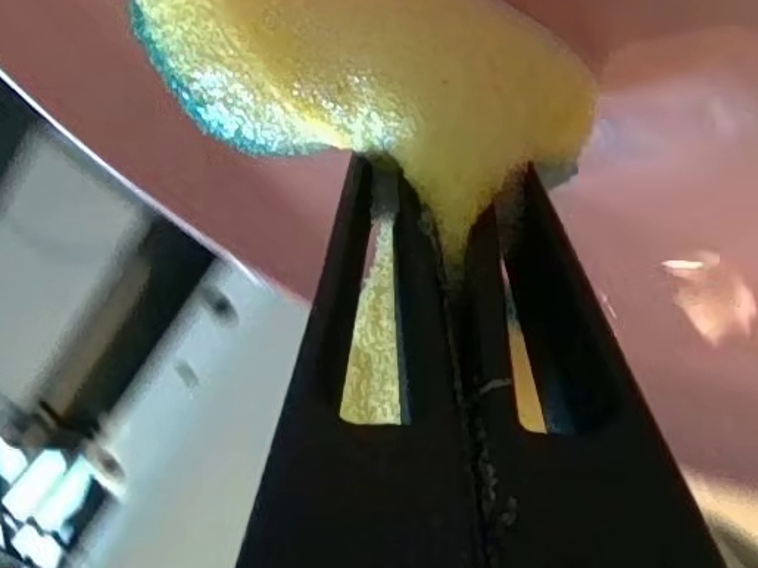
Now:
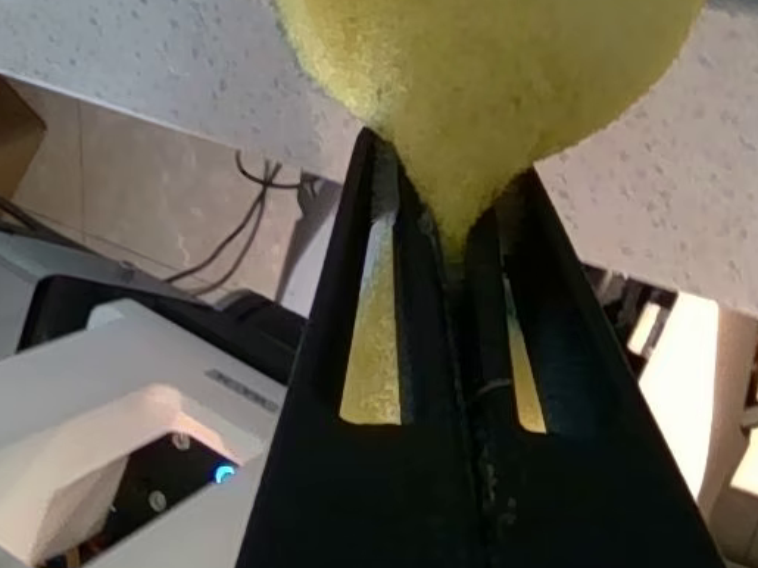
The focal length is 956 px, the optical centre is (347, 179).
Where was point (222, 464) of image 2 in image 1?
hidden
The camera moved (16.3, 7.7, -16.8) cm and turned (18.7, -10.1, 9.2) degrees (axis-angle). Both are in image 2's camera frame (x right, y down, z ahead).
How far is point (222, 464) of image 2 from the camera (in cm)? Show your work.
Same point in image 1: hidden, so can't triangulate
Estimated depth ≈ 47.9 cm
